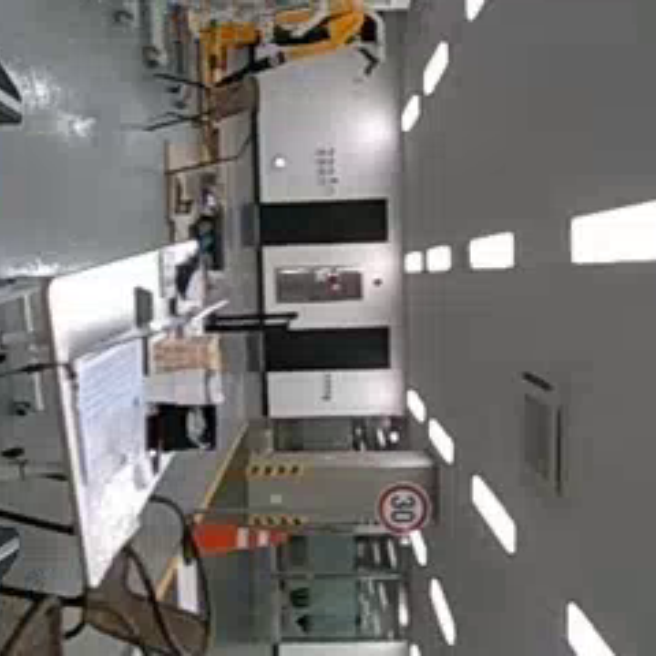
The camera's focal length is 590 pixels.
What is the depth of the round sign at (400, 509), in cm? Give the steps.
True size ≈ 45.3 cm
Endpoints: (379, 520), (428, 496)
Size in pixels = √((428 − 379)² + (520 − 496)²) = 55 px
Depth = focal length × true size / size in pixels = 590 × 45.3 / 55 = 485.9 cm
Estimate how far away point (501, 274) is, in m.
5.076
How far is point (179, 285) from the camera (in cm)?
178.3
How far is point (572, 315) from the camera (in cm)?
368.7
